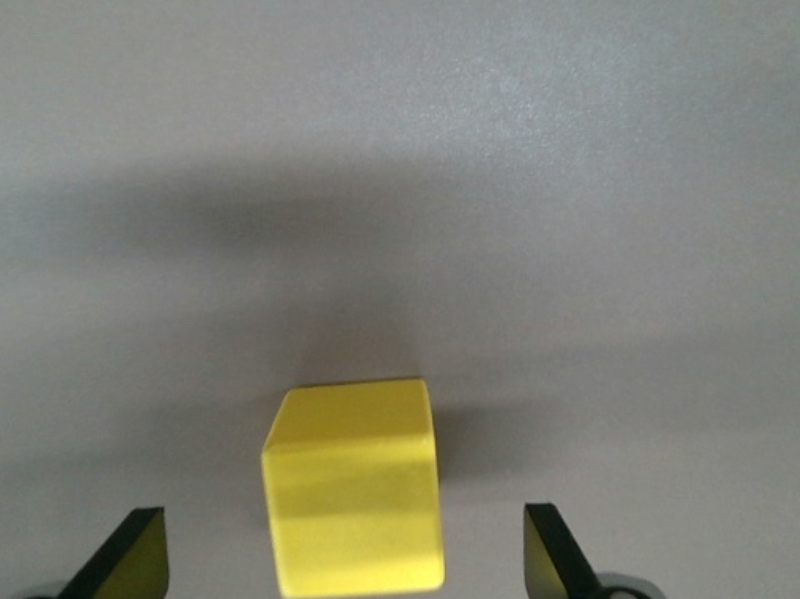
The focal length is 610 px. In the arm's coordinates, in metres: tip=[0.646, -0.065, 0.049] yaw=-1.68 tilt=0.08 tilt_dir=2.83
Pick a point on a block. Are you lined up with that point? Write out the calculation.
Block: at (348, 450)
Going straight down, the gripper lands at: (347, 499)
Error right in the image ~ 0.000 m
Error up in the image ~ 0.014 m
Image right, in the arm's axes = (cos(yaw), sin(yaw)) = (cos(-1.68), sin(-1.68)) = (-0.109, -0.994)
Image up, in the arm's axes = (-sin(yaw), cos(yaw)) = (0.994, -0.109)
Move = error right * image right + error up * image up = 0.000 * (-0.109, -0.994) + 0.014 * (0.994, -0.109) = (0.014, -0.002) m
Goal = tip + move = (0.646, -0.065) + (0.014, -0.002) = (0.660, -0.067) m
Distance to move = sqrt(0.014**2 + (-0.002)**2) = 0.014 m
Lined up (within 0.02 m)? 0.014 < 0.02, so yes
